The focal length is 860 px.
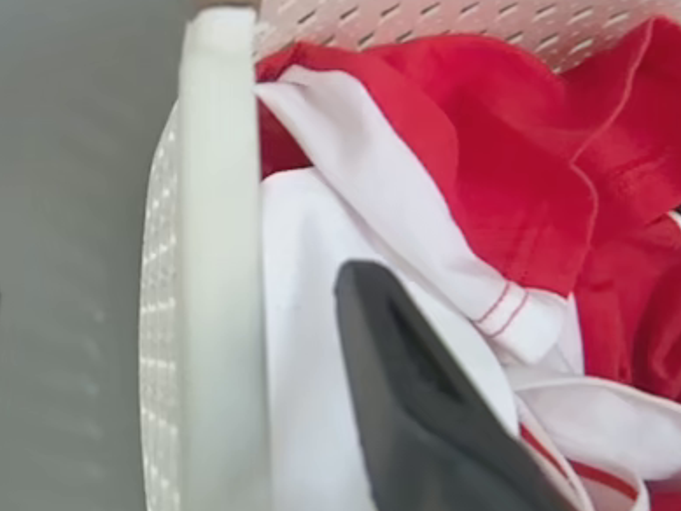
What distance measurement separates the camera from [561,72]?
0.854ft

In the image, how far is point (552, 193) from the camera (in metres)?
0.229

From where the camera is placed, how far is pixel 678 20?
0.834 ft

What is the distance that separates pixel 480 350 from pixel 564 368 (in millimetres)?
31

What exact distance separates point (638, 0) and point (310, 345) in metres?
0.129

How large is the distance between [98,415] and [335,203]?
10.0cm

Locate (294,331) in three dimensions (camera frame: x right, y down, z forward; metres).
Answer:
(-0.011, 0.017, 0.197)

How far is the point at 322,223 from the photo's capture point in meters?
0.205

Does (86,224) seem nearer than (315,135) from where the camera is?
No

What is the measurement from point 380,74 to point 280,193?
0.130 feet

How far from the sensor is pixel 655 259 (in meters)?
0.265

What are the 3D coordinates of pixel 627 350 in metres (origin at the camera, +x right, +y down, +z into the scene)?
(0.080, 0.027, 0.270)

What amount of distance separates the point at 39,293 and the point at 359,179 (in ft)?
0.336

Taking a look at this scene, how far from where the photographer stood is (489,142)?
0.752 ft

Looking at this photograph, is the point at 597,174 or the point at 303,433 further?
the point at 597,174

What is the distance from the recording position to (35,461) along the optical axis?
239 millimetres

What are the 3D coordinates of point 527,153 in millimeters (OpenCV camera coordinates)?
(44, -25, 226)

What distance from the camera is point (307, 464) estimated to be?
0.200 metres

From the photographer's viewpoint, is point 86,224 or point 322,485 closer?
point 322,485

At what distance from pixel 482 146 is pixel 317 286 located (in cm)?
6.1

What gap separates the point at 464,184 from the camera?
229 millimetres
